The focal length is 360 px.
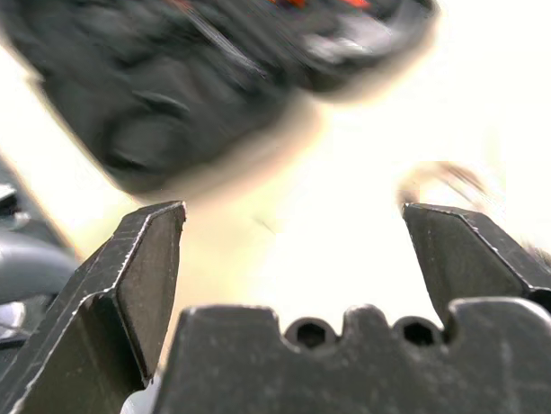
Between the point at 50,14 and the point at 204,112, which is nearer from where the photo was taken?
the point at 204,112

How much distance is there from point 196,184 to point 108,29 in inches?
5.40

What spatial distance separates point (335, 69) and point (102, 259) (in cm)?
22.3

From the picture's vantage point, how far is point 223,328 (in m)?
0.050

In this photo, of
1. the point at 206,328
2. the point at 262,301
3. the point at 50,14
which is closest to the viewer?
the point at 206,328

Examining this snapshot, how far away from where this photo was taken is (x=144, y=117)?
22.1 cm

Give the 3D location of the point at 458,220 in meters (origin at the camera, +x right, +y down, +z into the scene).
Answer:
(0.039, 0.003, 0.077)

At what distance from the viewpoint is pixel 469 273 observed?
2.89 inches

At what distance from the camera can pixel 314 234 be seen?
211 millimetres

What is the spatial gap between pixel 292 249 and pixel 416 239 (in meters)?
0.113

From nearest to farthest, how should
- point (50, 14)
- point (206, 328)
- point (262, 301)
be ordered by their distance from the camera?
point (206, 328) → point (262, 301) → point (50, 14)

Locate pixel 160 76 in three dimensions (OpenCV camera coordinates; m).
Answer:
(-0.076, -0.087, 0.235)

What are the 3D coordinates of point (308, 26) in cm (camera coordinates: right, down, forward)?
(2.5, -13.6, 26.6)

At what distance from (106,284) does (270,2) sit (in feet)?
0.912

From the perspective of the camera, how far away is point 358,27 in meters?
0.269

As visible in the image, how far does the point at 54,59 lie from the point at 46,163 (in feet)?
0.245

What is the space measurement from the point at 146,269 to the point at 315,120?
0.194 metres

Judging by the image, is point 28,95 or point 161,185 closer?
point 161,185

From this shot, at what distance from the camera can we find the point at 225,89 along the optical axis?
234 millimetres

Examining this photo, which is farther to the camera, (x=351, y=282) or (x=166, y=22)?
(x=166, y=22)

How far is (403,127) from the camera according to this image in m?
0.244

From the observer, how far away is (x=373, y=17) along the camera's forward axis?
0.275 m

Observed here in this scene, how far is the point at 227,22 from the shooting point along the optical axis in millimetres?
263
